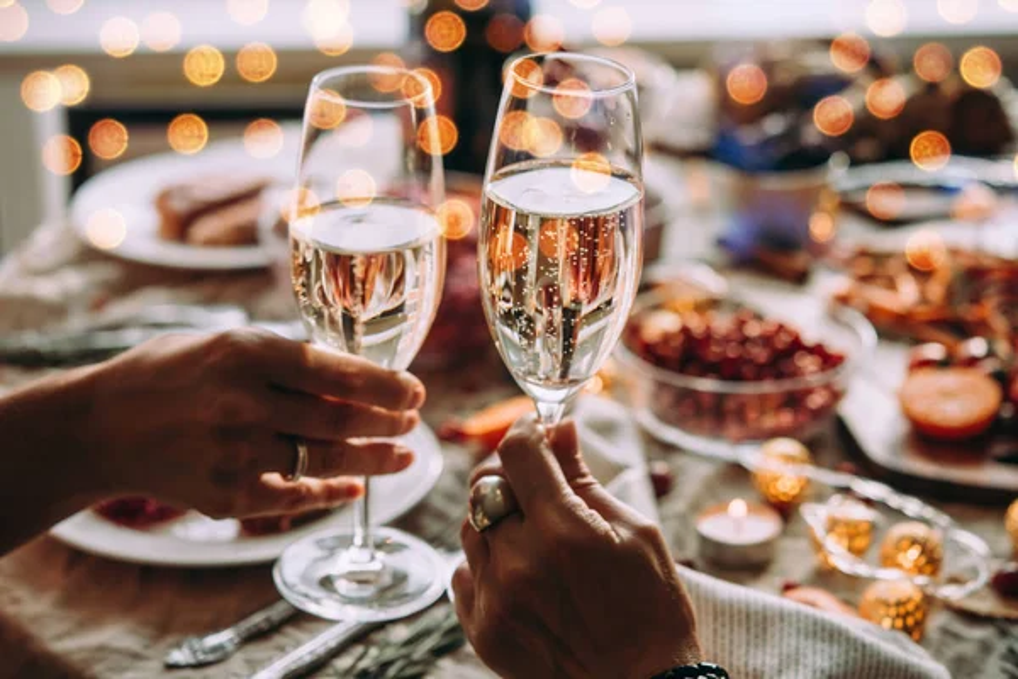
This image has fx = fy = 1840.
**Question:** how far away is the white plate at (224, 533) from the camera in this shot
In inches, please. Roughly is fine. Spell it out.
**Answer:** thirty-five inches

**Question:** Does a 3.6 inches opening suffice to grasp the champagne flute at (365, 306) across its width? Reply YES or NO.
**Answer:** YES

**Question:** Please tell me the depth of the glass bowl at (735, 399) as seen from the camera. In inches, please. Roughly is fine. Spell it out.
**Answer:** forty inches

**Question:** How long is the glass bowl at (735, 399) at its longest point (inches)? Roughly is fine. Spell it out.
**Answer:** five inches

